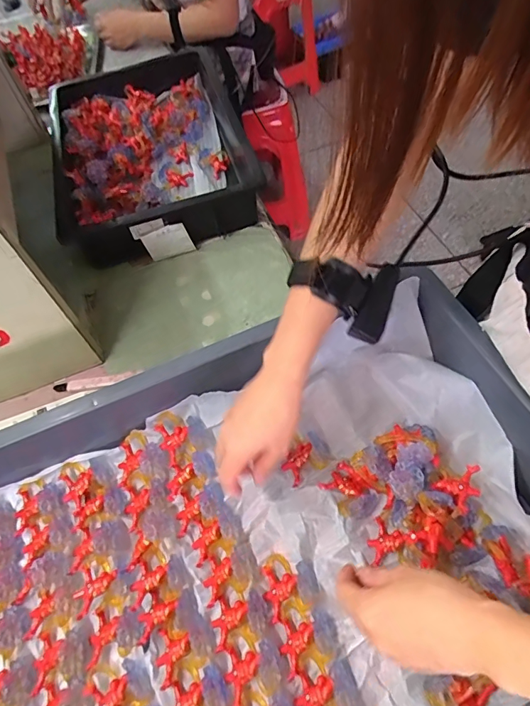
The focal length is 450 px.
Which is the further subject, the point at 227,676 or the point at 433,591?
the point at 227,676

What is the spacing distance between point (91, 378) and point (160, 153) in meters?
0.485

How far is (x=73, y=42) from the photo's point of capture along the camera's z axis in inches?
44.95

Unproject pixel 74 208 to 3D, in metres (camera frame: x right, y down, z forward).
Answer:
(-0.306, -0.233, 0.719)

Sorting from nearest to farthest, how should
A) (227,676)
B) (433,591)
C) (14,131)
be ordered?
(433,591) < (227,676) < (14,131)

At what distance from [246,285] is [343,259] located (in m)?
0.319

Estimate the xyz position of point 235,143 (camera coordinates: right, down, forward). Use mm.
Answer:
(-56, -395, 844)

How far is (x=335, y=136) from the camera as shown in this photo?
248.1 cm

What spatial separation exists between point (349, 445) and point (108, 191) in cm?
55.5

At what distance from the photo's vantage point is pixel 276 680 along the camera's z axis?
1.247 feet

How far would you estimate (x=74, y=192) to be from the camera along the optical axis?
723 millimetres

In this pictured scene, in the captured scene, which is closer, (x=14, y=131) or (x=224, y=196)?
(x=224, y=196)

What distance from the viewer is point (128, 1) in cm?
140.4

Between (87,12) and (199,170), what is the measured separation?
0.834m

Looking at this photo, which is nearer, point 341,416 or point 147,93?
point 341,416

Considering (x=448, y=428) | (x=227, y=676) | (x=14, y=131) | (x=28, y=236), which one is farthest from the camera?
(x=14, y=131)

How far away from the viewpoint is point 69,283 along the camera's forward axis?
2.282ft

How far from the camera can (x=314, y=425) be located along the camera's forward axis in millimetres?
497

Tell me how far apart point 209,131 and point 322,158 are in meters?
1.441

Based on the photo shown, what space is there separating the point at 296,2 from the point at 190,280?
2.362 m

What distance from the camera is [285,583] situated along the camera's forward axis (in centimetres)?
42.6

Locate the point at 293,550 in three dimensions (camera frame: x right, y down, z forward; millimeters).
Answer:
(28, 197, 444)

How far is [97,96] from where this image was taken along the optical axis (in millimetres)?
889
